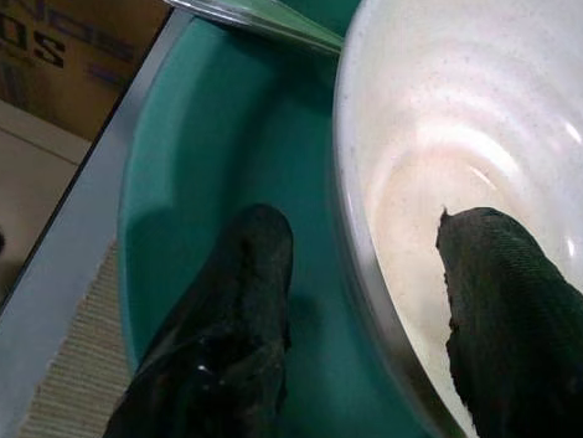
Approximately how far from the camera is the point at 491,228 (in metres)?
0.085

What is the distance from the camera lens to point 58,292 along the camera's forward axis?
124mm

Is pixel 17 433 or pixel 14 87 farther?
pixel 14 87

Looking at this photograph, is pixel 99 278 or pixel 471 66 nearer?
pixel 99 278

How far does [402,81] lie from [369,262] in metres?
0.081

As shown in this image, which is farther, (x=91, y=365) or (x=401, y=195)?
(x=401, y=195)

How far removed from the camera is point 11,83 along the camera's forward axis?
0.716 metres

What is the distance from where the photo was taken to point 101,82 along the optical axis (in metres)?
0.626

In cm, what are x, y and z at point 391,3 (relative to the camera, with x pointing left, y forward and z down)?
(-2.4, 11.5, -5.1)

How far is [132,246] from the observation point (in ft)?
0.352

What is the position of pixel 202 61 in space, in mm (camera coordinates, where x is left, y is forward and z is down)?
(22, 128, -40)

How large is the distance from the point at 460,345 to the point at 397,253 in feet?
0.222

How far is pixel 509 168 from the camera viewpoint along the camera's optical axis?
17.2 centimetres

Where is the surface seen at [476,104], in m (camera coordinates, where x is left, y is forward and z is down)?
(-0.063, 0.164, -0.039)

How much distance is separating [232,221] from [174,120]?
3.8 cm

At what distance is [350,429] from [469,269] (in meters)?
0.066

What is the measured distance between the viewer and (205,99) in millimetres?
127

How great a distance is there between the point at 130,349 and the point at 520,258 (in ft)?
0.244

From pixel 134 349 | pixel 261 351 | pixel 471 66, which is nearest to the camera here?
pixel 261 351

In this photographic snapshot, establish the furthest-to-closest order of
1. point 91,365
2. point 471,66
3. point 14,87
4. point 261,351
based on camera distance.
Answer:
point 14,87 → point 471,66 → point 91,365 → point 261,351

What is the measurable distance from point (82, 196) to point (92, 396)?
4.8cm

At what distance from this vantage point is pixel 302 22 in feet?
0.466

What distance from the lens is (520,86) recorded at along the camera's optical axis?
163 millimetres
